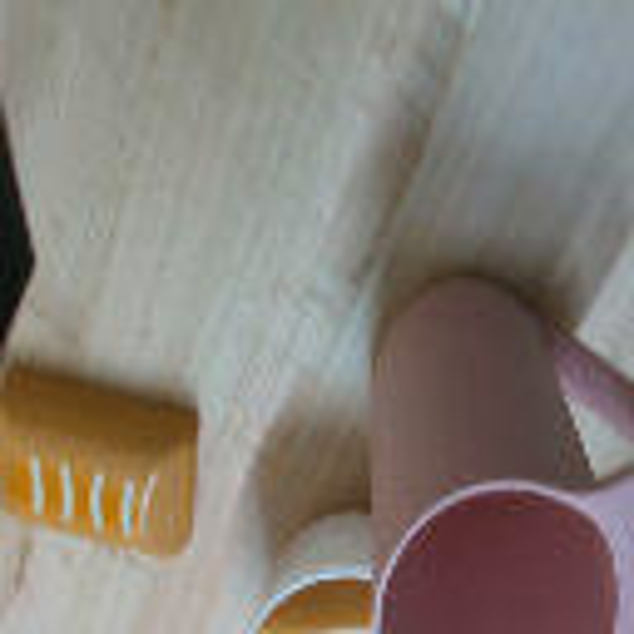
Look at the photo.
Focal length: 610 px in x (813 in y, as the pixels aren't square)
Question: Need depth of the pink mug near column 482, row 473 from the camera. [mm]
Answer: 175 millimetres

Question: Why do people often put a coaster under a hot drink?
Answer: A coaster helps protect the table from heat marks and moisture rings.

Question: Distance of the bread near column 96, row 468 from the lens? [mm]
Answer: 281 millimetres

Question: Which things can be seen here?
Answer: There is a pink mug or pitcher, a brown bread-like object, a partly visible white and orange-brown item, a dark shape at the edge and a wooden surface.

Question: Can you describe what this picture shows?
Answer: A close view of a pale wooden surface holding a pink container with a handle, a toy-like brown loaf shape with white stripes, and part of a white item with an orange-brown inside.

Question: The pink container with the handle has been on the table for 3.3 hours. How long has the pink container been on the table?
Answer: 3.3 hours

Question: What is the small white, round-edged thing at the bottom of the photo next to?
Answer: It is next to the pink container with a handle.

